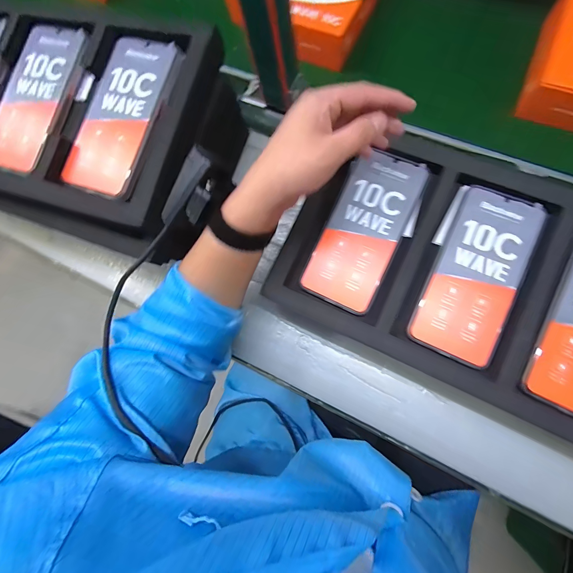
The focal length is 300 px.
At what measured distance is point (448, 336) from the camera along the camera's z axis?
0.959 ft

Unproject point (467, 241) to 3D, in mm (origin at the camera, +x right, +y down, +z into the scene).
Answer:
(184, -46, 298)

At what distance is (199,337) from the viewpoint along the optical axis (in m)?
0.306

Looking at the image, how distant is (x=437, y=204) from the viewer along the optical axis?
0.988 feet

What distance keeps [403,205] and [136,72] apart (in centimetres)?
31.3

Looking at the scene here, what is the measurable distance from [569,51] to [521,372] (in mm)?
411

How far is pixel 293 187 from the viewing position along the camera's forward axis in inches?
8.70

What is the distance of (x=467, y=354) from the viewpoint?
0.936 feet

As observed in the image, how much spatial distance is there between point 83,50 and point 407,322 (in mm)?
456

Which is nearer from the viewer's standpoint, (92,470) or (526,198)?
(92,470)

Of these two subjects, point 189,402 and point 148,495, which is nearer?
point 148,495

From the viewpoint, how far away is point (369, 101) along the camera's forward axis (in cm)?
22.6

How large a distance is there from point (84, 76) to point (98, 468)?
1.272 feet

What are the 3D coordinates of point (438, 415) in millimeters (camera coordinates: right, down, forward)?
(181, 153, 359)

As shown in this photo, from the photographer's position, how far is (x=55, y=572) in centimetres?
15.9

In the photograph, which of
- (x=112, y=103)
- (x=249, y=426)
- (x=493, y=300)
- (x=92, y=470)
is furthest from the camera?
(x=249, y=426)

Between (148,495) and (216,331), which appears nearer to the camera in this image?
(148,495)

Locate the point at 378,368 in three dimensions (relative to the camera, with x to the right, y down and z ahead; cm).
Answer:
(11.7, 10.2, 38.2)

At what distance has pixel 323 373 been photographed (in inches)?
15.47

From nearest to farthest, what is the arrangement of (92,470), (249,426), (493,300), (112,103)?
1. (92,470)
2. (493,300)
3. (112,103)
4. (249,426)

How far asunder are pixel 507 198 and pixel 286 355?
12.11 inches

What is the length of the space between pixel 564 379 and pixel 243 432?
43.6cm

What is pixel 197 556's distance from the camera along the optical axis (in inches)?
6.70
